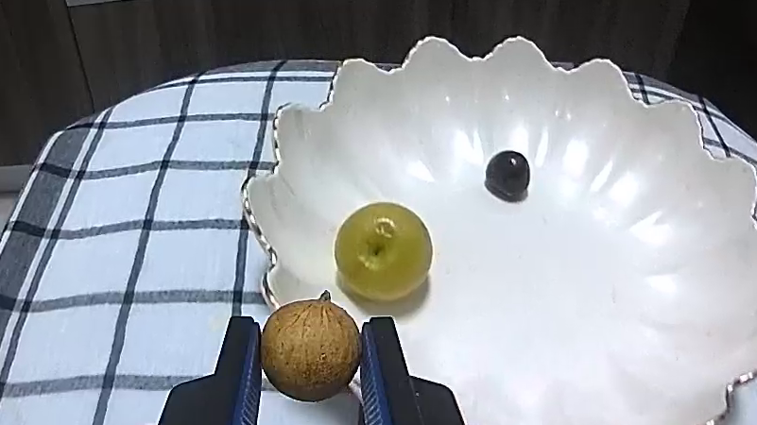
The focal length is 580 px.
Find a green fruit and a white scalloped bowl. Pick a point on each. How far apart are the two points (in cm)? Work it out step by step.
Green fruit: pixel (384, 251), depth ≈ 27.0 cm
White scalloped bowl: pixel (601, 330), depth ≈ 27.2 cm
Offset across the image ≈ 12.6 cm
Depth offset = 27.2 - 27.0 = 0.2 cm
Straight-line distance = √(offset across the image² + depth offset²) = √(12.6² + 0.2²) = 12.6 cm
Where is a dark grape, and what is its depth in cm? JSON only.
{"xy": [507, 176], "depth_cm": 33.8}
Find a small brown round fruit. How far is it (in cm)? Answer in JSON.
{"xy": [310, 353], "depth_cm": 11.3}
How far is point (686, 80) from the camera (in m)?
0.81
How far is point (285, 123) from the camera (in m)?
0.31
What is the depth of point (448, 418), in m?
0.09
